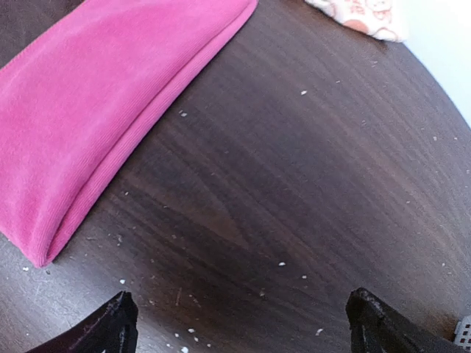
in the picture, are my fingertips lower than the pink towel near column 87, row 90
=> Yes.
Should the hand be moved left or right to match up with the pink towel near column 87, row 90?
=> For the pink towel near column 87, row 90, it's left.
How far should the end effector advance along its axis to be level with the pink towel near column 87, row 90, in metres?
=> Roughly 0.099 m ahead of the tips.
